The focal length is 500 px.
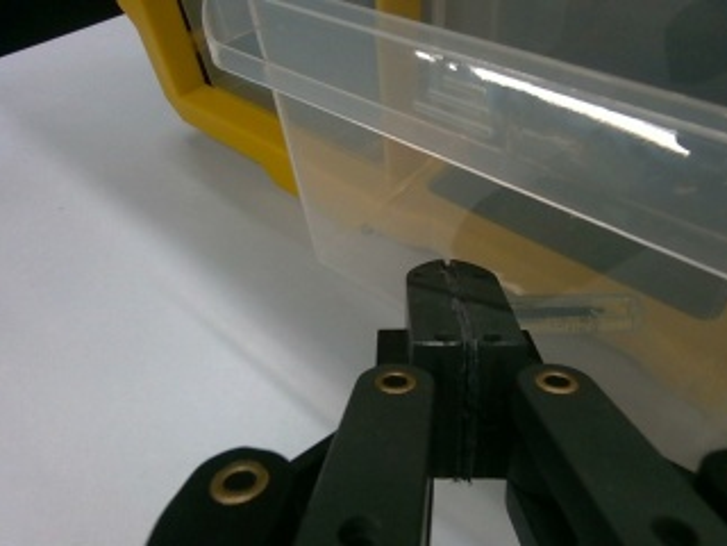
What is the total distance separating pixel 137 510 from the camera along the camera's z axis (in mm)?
136

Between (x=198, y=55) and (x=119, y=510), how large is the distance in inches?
7.37

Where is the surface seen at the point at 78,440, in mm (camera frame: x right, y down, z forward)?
(-84, 49, 153)

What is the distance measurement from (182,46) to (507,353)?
21.3 centimetres

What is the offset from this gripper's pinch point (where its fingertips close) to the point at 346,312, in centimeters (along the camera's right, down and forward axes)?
(-2.4, 0.7, 6.2)

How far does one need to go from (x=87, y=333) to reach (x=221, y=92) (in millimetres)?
121

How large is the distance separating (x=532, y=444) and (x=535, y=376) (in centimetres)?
1.0

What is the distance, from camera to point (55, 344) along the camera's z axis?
17.8cm

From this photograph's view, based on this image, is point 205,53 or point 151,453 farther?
point 205,53

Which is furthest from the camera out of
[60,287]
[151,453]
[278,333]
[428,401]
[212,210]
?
[212,210]

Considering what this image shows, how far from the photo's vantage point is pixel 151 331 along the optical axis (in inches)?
6.97

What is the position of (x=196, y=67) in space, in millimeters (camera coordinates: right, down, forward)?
(-76, -94, 233)

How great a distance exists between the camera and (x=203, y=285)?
189 mm

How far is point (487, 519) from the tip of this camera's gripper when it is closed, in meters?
0.06

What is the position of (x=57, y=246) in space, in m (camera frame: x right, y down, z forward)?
(-0.124, -0.011, 0.212)

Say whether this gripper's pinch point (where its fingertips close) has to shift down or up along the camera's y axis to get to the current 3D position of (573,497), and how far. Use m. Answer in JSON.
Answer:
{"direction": "down", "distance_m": 0.017}

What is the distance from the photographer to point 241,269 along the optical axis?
192 millimetres

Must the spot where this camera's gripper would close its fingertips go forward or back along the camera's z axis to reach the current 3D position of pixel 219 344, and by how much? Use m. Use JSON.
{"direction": "forward", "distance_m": 0.059}

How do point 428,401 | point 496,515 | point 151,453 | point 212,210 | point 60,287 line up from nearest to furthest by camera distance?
1. point 428,401
2. point 496,515
3. point 151,453
4. point 60,287
5. point 212,210

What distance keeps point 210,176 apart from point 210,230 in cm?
3.8

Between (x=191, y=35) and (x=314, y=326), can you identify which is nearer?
(x=314, y=326)

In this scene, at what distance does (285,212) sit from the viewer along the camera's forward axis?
0.21 meters

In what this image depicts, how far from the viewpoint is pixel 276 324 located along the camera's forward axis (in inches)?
6.82

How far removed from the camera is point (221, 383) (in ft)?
0.52

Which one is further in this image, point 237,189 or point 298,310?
point 237,189

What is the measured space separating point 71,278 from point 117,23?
0.26 metres

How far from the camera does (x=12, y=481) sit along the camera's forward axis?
0.15m
